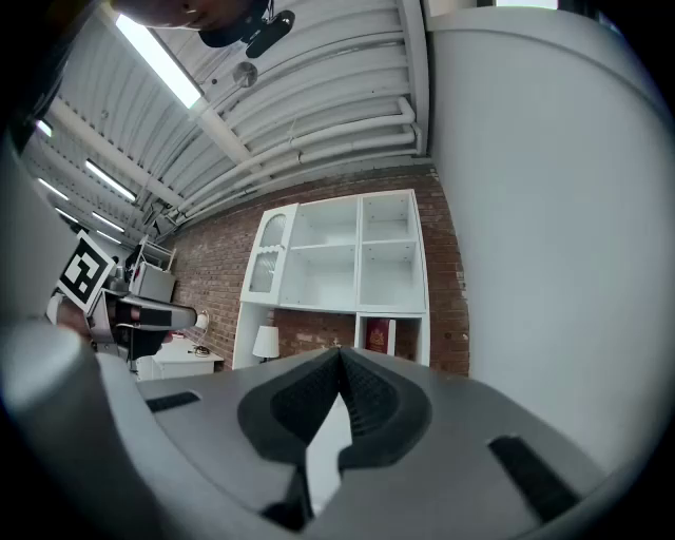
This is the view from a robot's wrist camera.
Q1. Need depth of the point at (212, 299) from the camera. Give it in m.
A1. 1.42 metres

Q2. Which is nearer to the camera, would you say: the point at (230, 193) or the point at (370, 316)?
A2. The point at (370, 316)

Q3. Of the two, the point at (362, 149) and the point at (258, 171), which one is farther back?
A3. The point at (258, 171)

Q4. Which of the point at (315, 142) and the point at (239, 354) is at the front, depth-wise?
A4. The point at (239, 354)

Q5. How long would a straight line from the point at (239, 354) to the point at (370, 316) be? Give it in m.
A5. 0.81 metres

